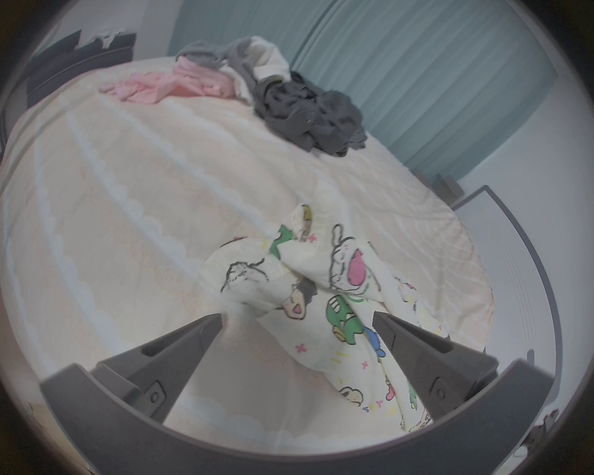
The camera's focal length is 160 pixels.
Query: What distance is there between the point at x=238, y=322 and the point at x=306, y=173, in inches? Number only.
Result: 8.7
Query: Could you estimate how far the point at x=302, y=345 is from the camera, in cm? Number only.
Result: 10.2
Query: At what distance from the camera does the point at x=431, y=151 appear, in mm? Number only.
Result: 1037
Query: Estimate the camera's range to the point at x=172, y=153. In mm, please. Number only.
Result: 143
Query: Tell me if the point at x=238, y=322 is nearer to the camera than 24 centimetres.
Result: Yes.
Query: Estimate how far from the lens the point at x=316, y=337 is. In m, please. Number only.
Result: 0.107
